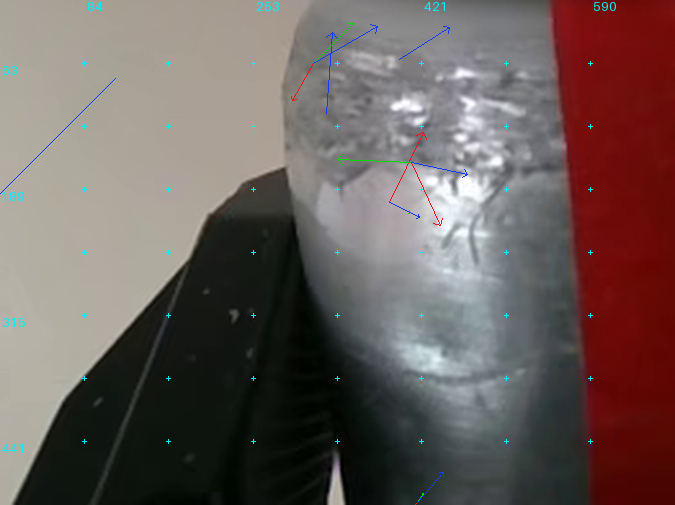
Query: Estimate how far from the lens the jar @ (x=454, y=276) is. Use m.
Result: 0.062 m
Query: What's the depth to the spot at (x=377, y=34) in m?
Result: 0.064 m
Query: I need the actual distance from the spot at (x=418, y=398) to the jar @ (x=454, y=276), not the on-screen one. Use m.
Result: 0.010 m
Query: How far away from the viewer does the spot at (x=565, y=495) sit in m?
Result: 0.064 m
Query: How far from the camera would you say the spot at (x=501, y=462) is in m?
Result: 0.066 m
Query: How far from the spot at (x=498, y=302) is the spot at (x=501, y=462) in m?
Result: 0.011 m
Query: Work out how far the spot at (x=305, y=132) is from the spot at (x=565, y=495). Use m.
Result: 0.029 m
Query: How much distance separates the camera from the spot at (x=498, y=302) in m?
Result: 0.061 m
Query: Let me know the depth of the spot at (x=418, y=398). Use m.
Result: 0.068 m
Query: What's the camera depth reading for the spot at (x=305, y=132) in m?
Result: 0.070 m
